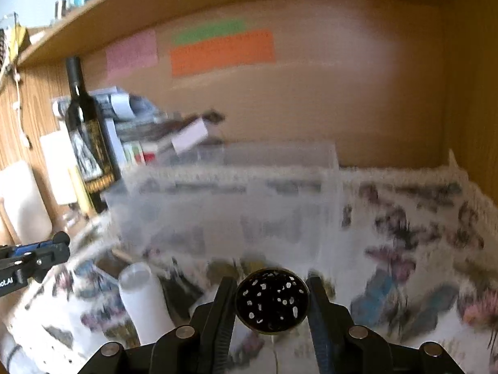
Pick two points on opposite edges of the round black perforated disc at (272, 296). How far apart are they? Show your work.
Physical size ≈ 3.0 cm
Edge pixels: (272, 267), (272, 335)
Apparent size = 335 − 267 = 68 px
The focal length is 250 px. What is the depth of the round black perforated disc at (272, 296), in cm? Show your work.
Depth = focal length × physical size / apparent size = 250 × 3.0 / 68 = 11.0 cm
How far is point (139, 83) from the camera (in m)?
0.423
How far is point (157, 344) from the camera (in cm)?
7.1
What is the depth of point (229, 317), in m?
0.100
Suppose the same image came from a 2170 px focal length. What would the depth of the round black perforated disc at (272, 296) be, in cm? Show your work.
Depth = focal length × physical size / apparent size = 2170 × 3.0 / 68 = 95.7 cm
